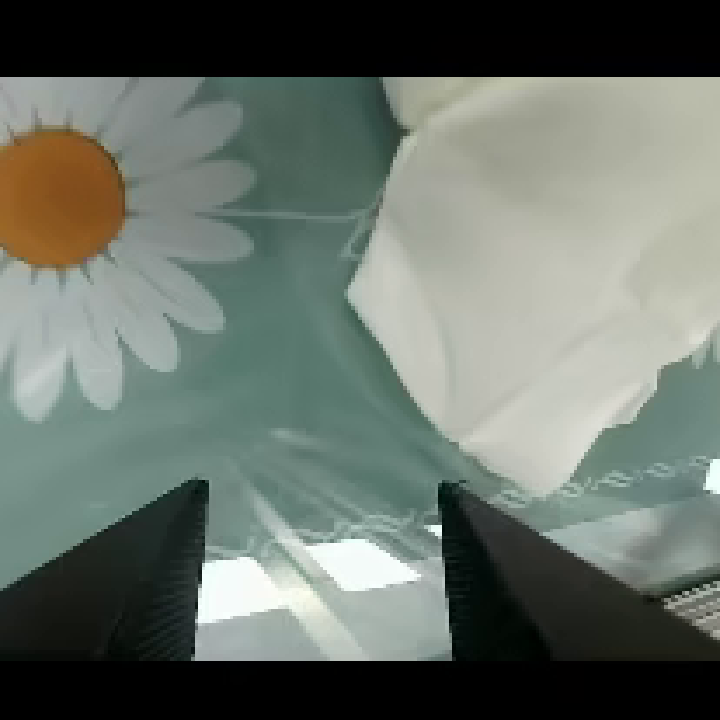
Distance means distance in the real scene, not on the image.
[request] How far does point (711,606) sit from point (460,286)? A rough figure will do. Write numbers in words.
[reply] twenty-nine centimetres
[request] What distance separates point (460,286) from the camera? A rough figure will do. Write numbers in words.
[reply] thirty centimetres
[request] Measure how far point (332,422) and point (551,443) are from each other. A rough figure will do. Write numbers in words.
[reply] ten centimetres
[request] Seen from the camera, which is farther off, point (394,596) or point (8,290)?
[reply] point (394,596)
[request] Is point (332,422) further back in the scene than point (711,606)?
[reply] no
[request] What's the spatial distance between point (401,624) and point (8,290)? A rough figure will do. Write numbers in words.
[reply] twenty centimetres
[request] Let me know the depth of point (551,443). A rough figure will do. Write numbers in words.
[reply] thirty-four centimetres
